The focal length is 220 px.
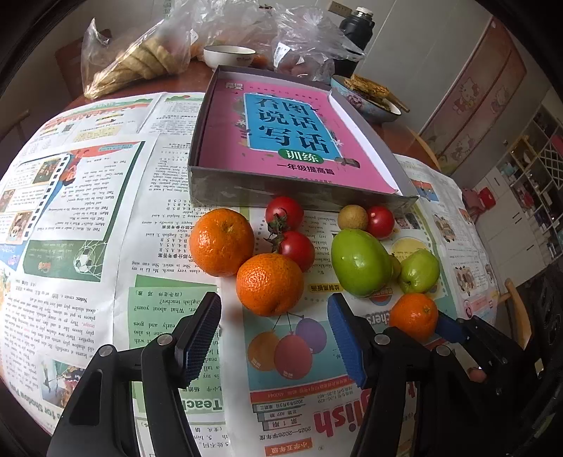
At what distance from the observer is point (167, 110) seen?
0.761 ft

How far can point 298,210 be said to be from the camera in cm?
15.9

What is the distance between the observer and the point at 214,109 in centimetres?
23.4

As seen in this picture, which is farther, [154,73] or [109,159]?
[154,73]

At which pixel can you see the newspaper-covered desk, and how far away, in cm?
(105, 246), 12.4 cm

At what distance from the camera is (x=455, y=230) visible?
274 mm

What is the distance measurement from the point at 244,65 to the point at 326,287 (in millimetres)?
451

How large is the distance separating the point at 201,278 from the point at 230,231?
0.04 metres

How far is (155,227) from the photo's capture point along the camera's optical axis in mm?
144

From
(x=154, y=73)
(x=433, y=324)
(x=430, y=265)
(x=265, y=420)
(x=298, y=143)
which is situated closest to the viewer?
(x=265, y=420)

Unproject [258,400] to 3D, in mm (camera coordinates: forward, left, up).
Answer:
(103, 11, -95)

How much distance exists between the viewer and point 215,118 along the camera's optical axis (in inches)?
8.77

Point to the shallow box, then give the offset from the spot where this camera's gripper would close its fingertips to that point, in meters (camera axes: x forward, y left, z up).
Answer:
(299, 190), offset (0.032, -0.017, 0.073)

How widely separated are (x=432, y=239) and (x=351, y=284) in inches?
7.03

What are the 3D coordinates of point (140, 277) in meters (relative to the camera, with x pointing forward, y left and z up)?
(0.123, 0.092, -0.025)

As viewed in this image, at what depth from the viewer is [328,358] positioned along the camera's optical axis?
12.8 cm

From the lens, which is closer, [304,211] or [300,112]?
[304,211]

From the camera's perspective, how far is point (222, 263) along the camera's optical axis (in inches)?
4.83

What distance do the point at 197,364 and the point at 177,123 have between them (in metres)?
0.26
